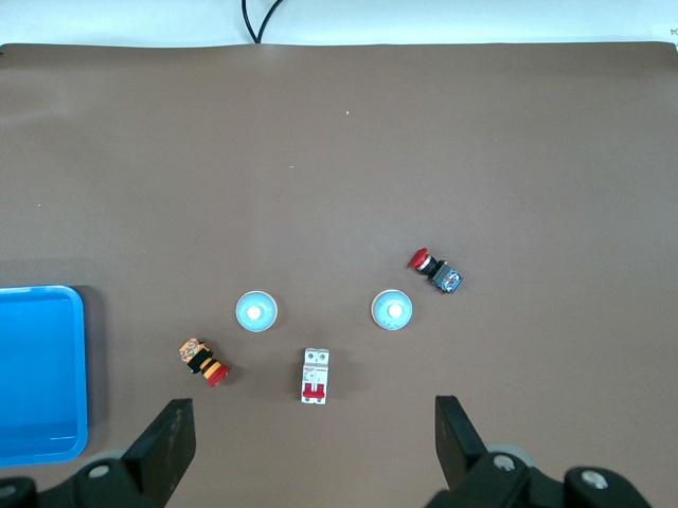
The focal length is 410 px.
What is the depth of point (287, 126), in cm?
66.3
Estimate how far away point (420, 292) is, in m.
0.659
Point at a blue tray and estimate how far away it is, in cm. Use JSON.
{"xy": [43, 391], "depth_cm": 63.1}
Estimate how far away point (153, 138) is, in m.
0.655
